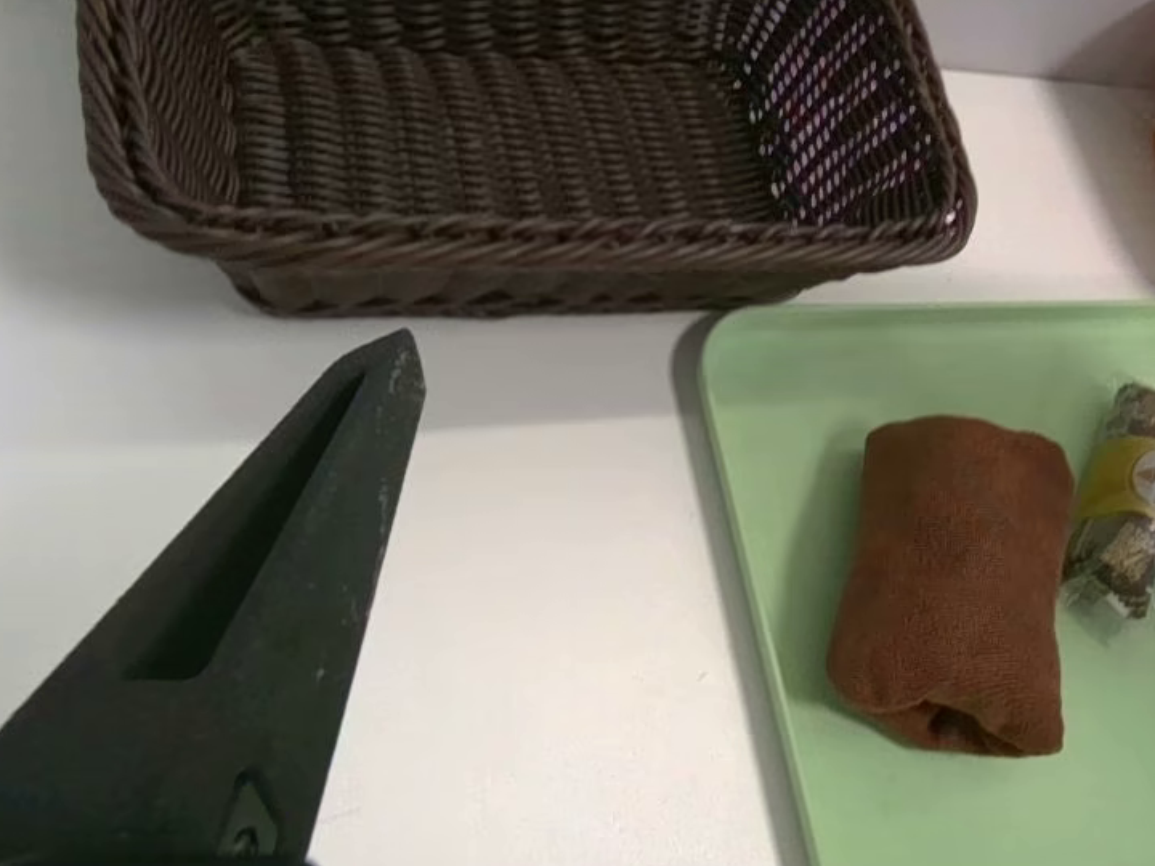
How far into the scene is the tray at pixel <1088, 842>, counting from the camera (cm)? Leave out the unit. 39
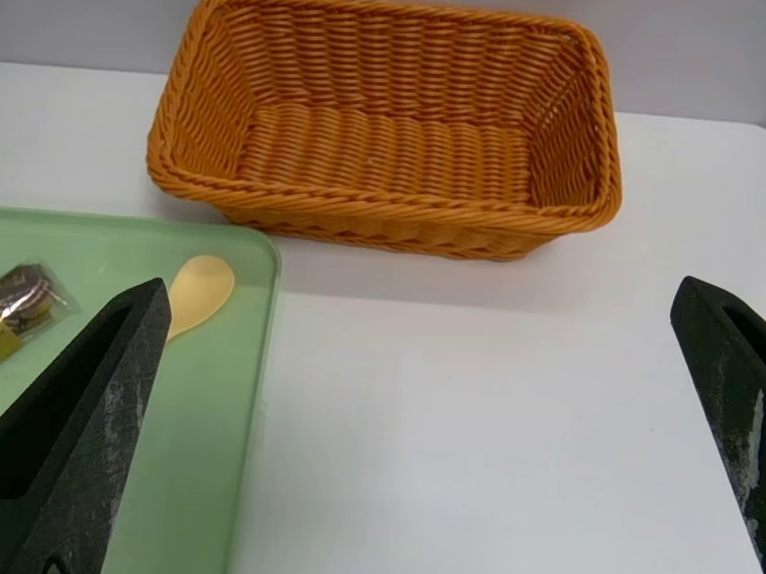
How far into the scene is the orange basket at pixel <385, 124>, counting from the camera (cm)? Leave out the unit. 53
